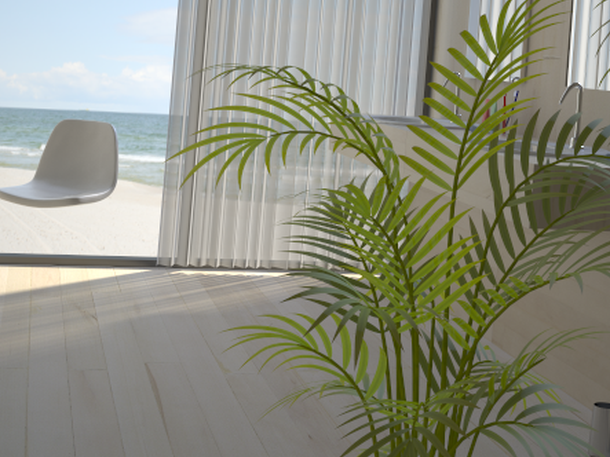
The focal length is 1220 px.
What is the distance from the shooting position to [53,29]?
15446 millimetres

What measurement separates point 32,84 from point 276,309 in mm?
11188

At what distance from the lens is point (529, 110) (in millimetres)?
4680

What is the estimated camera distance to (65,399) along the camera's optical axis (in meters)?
3.64

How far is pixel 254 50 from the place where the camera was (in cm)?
562

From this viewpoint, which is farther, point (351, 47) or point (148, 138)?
point (148, 138)

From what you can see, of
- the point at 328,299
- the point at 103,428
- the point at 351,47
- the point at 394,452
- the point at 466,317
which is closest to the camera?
the point at 394,452

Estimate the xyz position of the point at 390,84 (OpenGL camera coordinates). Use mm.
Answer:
(401, 676, -5747)

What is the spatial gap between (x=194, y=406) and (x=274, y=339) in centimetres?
90

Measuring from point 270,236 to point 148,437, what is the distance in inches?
95.9

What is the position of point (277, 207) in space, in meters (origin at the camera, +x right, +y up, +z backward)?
(-0.13, 0.10, -5.76)

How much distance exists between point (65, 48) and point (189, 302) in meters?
11.0

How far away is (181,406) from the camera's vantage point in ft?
11.9

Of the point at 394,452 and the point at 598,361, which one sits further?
the point at 598,361

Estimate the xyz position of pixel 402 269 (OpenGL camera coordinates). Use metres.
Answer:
(0.16, -0.06, -1.97)

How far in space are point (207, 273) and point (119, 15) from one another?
34.2ft

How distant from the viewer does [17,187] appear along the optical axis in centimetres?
512

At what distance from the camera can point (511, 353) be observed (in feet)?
14.6

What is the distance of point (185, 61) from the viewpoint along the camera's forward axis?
551 cm

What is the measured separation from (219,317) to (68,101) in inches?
444

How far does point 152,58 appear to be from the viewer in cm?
1565

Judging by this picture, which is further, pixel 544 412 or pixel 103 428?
pixel 544 412

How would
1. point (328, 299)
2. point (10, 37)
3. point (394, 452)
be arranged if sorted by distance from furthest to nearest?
point (10, 37) > point (328, 299) > point (394, 452)
